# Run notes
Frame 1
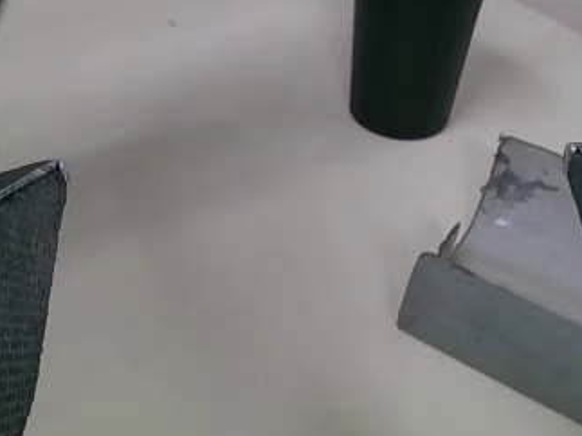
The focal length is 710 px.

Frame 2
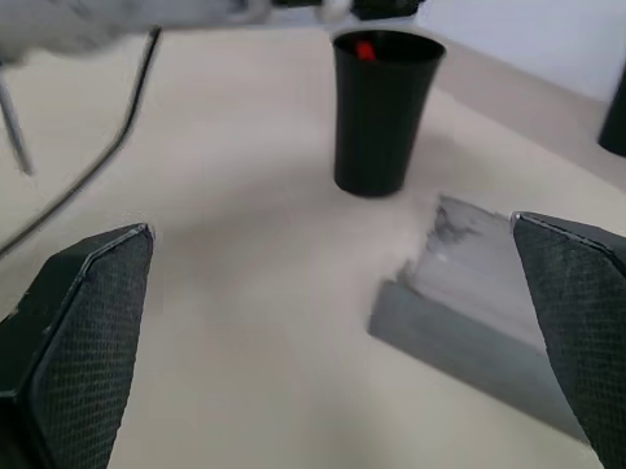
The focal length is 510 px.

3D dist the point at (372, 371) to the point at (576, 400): 19 cm.
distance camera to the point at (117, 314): 8 cm.
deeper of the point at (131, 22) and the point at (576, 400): The point at (131, 22).
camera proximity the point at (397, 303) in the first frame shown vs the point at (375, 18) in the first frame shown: The point at (397, 303) in the first frame shown.
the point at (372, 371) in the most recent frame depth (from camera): 27 cm.
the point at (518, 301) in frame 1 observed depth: 26 cm.
